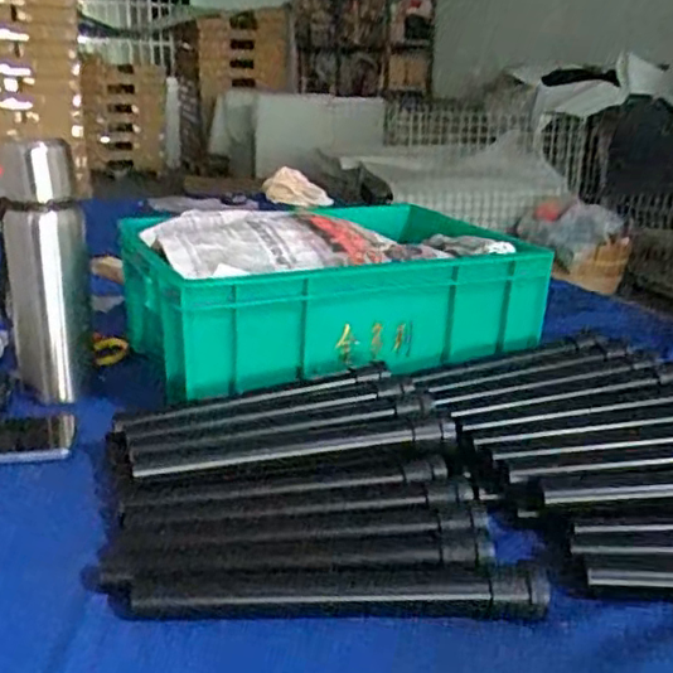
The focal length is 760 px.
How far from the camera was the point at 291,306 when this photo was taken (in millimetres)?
678

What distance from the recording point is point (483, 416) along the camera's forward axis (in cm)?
64.1

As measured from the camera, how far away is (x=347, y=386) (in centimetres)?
66.0

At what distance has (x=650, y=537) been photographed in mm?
520

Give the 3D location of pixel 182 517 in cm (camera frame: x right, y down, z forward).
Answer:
(-10.8, 12.7, 52.8)

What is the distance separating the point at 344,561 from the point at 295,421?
0.504ft

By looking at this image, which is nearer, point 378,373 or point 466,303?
point 378,373

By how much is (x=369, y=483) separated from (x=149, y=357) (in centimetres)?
37.7

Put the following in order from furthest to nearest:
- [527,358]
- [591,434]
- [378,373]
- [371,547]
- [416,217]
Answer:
[416,217]
[527,358]
[378,373]
[591,434]
[371,547]

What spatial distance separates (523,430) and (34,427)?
0.431 meters

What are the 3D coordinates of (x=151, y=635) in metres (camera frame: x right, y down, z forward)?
(-0.107, 0.173, 0.434)

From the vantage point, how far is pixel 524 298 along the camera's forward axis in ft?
2.622

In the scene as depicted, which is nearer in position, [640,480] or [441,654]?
[441,654]

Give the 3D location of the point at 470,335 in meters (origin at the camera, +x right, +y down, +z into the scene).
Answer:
(0.140, -0.001, 0.794)

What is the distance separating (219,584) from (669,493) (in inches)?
12.83

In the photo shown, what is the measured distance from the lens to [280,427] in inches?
23.80

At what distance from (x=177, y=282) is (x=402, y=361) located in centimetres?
24.7

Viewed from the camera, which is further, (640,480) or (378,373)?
(378,373)

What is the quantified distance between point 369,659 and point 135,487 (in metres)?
0.216

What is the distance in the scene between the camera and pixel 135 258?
0.787m

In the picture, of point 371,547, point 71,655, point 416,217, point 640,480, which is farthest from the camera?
point 416,217

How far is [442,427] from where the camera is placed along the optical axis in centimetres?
60.4

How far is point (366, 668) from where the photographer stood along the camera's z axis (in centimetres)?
42.1
